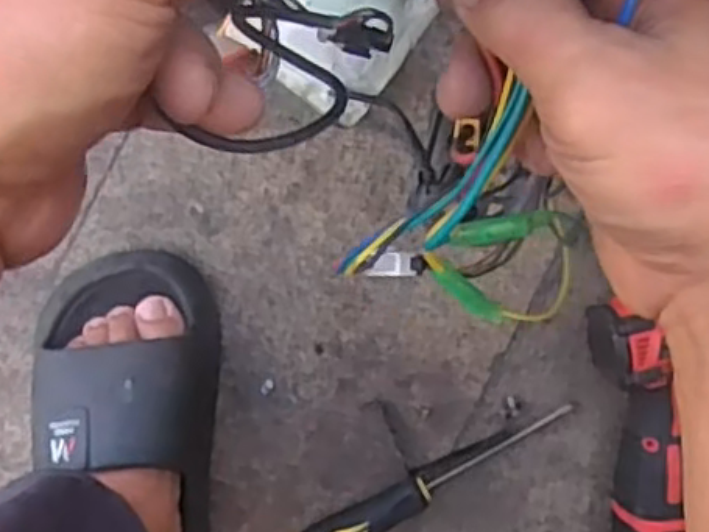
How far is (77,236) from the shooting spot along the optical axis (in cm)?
64.0

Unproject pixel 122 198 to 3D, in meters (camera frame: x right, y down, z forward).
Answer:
(-0.154, -0.045, 0.638)

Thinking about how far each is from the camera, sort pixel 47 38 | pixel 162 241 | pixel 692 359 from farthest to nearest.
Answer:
pixel 162 241 → pixel 692 359 → pixel 47 38

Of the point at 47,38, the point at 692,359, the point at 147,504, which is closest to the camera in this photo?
the point at 47,38

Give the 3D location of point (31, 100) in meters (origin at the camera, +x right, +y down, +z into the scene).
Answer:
(-0.058, -0.030, 0.174)

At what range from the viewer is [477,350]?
0.664 m

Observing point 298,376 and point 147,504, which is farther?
point 298,376

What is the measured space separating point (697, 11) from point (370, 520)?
1.633 feet

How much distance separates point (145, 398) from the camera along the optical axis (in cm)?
59.6

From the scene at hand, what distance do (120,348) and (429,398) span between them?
8.32 inches

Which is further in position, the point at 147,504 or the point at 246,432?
the point at 246,432

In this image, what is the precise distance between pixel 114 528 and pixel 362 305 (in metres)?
0.213

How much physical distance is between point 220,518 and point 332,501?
7.8cm

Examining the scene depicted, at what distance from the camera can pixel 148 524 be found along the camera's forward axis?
581 mm

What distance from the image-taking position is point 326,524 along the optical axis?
656 millimetres

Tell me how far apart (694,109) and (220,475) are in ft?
1.710

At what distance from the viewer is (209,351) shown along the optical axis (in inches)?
25.31

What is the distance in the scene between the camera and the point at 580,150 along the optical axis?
213 mm

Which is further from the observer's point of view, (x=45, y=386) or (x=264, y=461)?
(x=264, y=461)

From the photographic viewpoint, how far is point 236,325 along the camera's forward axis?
2.148 feet

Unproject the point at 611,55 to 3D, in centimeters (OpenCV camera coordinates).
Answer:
(5.8, -4.8, 20.9)

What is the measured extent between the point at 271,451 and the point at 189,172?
20.1 centimetres

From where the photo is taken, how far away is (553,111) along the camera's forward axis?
21.4 centimetres
